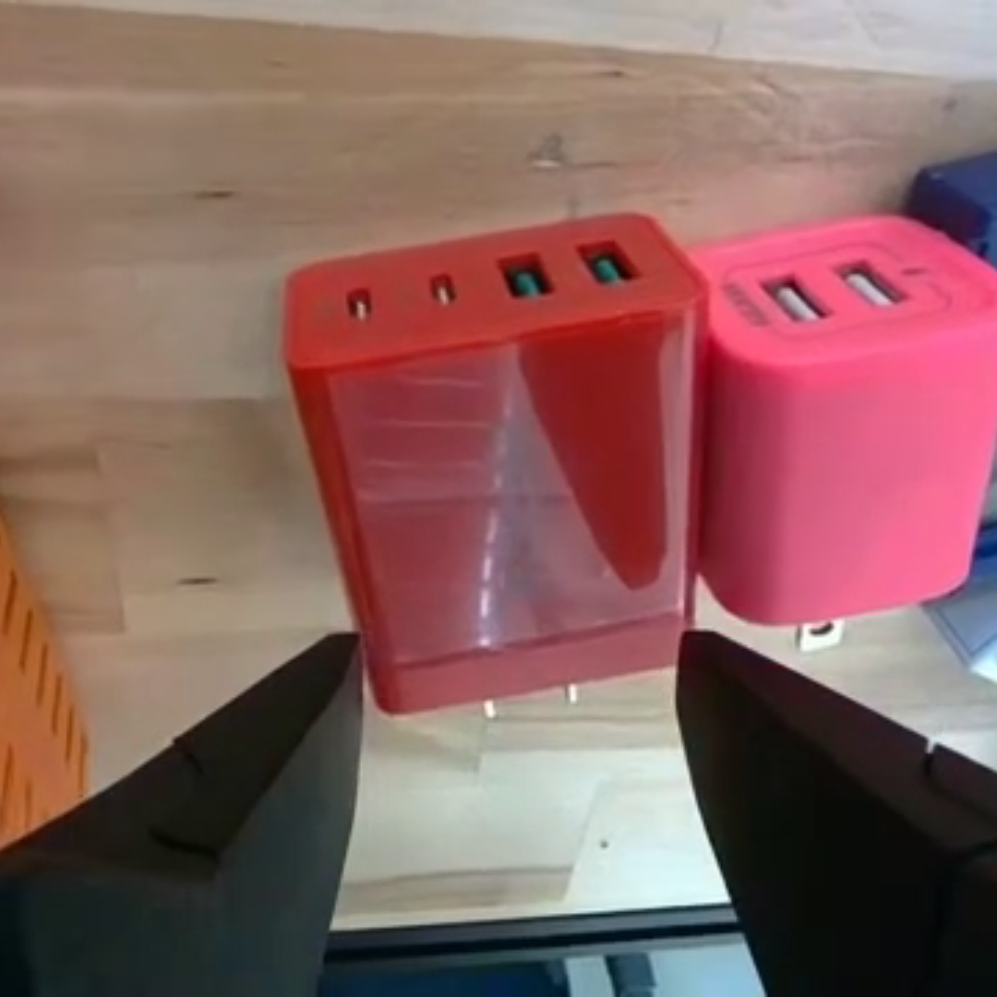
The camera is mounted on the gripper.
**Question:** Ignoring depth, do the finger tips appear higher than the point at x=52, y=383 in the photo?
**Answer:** no

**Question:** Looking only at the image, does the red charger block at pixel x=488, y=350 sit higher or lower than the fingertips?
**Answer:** higher

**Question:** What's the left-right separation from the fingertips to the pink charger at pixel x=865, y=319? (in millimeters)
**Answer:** 34 mm right

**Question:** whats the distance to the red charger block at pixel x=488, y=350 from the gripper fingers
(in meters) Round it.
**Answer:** 0.04 m

